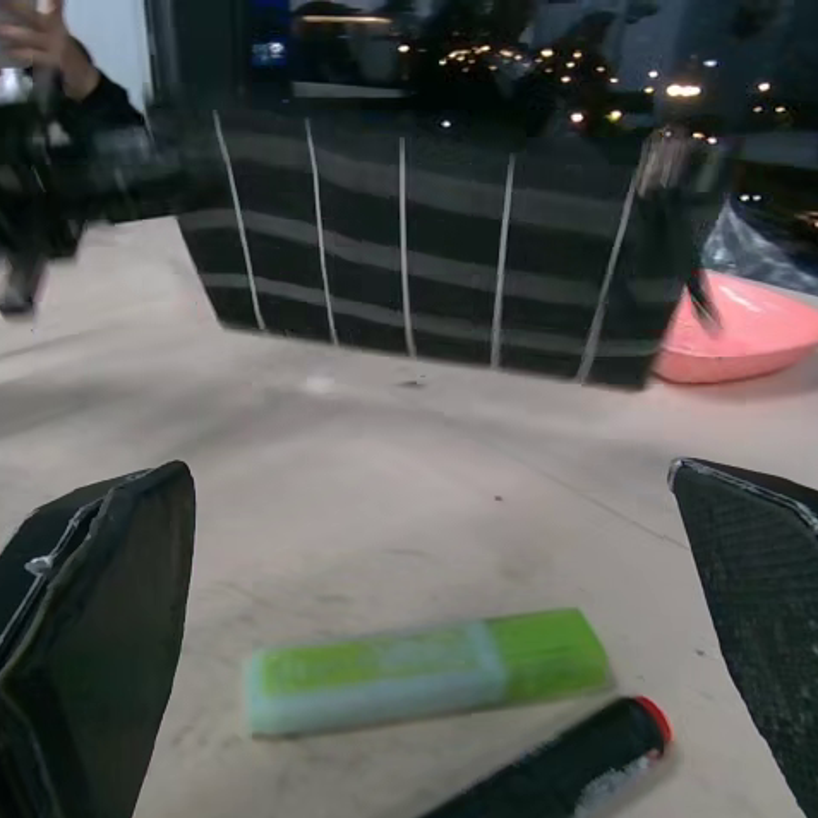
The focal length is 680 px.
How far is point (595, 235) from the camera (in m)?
0.233
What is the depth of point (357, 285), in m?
0.284
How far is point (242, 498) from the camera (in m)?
0.293
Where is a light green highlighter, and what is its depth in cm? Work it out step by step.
Pixel: (482, 664)
Endpoints: (246, 697), (603, 649)
Apparent size = √((603 − 246)² + (697 − 649)²) = 360 px
True size ≈ 10.9 cm
Distance from the camera = focal length × true size / apparent size = 680 × 10.9 / 360 = 20.6 cm
